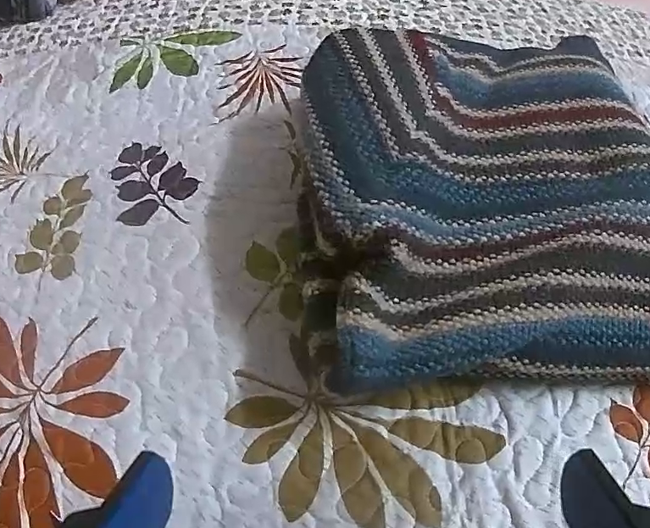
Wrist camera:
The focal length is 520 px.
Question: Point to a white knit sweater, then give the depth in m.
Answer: Not in frame

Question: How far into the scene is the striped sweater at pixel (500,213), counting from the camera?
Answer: 0.281 m

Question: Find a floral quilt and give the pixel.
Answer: (25,290)

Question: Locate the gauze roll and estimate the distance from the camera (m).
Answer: No gauze roll visible

